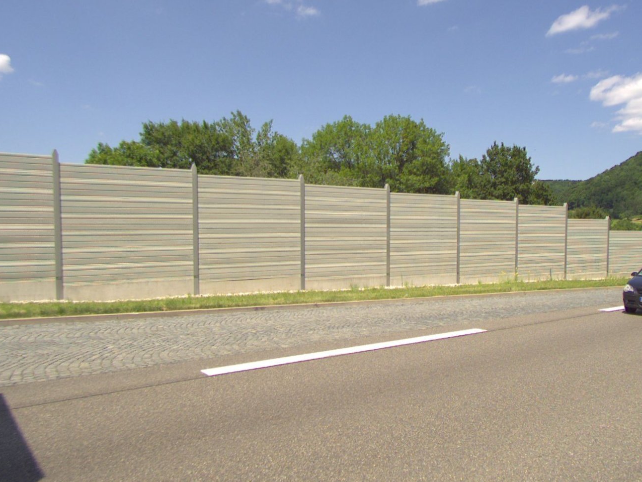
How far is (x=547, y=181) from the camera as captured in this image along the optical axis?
64.6 meters

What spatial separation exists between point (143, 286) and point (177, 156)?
100 ft

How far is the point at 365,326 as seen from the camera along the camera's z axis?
10.1 metres

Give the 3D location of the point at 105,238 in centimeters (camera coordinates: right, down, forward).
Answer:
(-661, -7, 1554)

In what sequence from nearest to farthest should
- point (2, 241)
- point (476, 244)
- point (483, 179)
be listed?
point (2, 241) < point (476, 244) < point (483, 179)

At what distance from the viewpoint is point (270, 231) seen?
18093 millimetres

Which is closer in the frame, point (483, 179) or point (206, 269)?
point (206, 269)

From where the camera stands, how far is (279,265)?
719 inches

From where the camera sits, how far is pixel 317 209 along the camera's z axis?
19.0 metres

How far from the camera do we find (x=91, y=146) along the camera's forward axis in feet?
143

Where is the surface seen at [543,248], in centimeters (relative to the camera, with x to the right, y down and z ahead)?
(1175, 41, 2546)

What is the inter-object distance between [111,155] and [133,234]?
2929cm

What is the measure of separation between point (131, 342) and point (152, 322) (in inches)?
85.1

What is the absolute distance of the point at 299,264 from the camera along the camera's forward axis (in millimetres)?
18658

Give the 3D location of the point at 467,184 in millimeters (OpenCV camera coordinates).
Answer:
(18486, -6795, 61282)

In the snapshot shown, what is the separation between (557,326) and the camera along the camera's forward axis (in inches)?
399

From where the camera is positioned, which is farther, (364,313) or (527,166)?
(527,166)

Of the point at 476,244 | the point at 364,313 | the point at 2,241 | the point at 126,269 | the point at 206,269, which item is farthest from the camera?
the point at 476,244

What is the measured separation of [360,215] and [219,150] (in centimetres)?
3044

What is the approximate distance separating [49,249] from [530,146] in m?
59.5

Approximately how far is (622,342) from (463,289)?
9.27 metres

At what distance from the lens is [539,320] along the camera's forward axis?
36.1ft

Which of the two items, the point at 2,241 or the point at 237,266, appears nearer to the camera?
the point at 2,241
